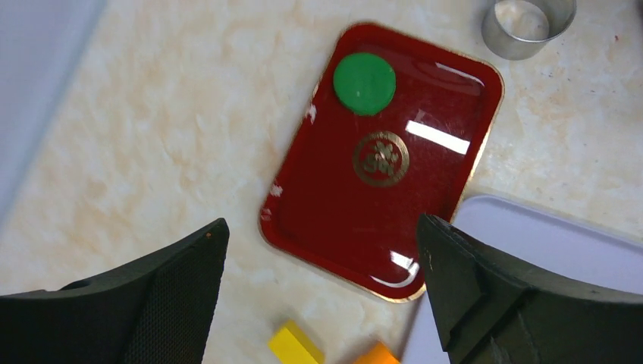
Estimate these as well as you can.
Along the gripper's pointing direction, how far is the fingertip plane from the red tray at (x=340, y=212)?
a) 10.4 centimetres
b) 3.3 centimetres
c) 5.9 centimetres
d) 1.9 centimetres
a
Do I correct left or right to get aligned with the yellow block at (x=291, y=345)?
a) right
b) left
b
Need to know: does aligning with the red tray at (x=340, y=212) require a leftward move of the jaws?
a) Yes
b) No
b
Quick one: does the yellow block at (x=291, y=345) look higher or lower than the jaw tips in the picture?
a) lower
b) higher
a
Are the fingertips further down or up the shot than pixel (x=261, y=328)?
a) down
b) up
b
